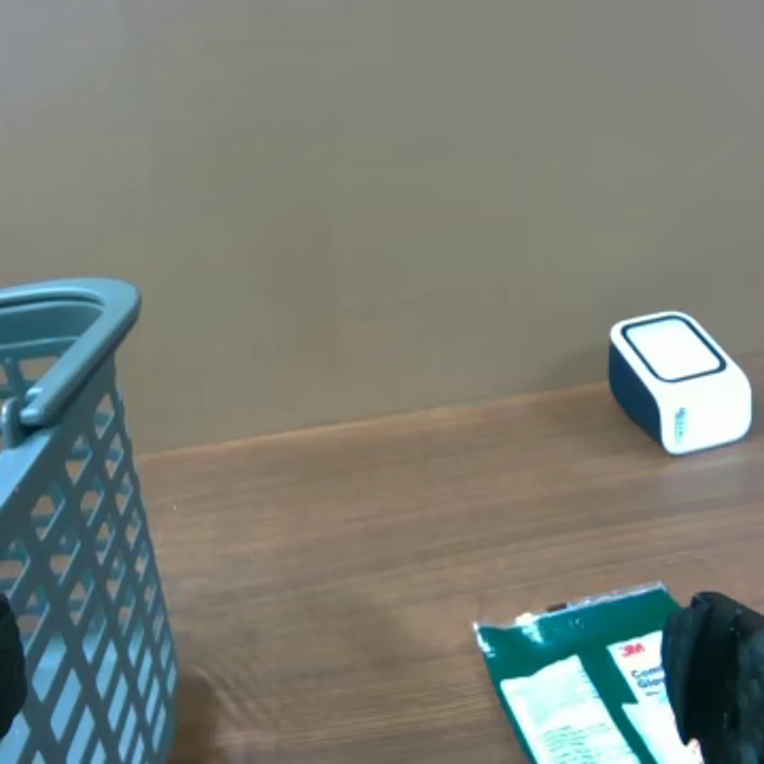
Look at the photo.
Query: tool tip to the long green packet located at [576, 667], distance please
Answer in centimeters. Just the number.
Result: 38.4
